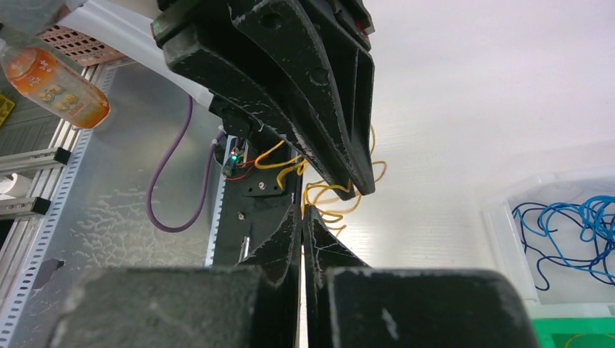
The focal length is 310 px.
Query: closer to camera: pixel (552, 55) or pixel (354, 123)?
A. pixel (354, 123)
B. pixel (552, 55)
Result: A
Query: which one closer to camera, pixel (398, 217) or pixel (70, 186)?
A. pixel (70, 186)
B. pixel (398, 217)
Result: B
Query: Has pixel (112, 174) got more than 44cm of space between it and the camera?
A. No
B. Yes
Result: B
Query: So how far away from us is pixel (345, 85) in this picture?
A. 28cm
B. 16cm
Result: B
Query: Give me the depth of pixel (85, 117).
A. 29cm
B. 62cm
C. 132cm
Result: B
